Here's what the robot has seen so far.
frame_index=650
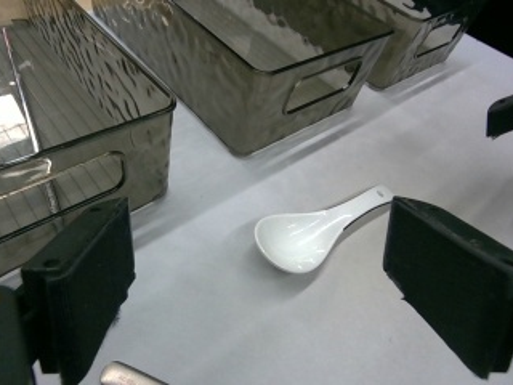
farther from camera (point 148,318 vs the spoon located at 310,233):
The spoon located at 310,233.
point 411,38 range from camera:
332 mm.
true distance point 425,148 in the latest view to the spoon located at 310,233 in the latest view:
166 mm.
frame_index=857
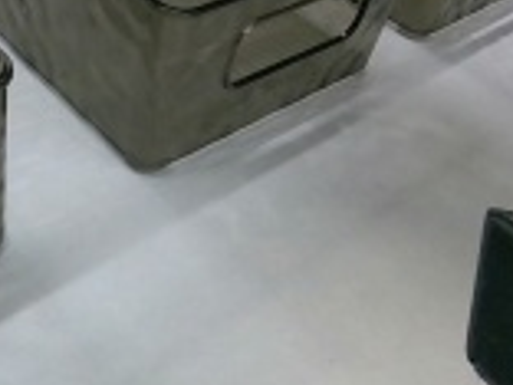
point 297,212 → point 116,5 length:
108 mm.
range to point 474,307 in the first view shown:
73 mm.
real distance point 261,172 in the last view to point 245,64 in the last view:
68 mm.
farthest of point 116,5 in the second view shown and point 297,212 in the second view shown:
Point 297,212 in the second view shown.
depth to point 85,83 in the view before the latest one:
273 mm.
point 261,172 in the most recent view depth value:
303 mm.
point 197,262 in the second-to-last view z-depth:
210 mm.
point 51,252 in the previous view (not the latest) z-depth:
66 mm.
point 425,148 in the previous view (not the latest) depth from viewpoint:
331 mm.
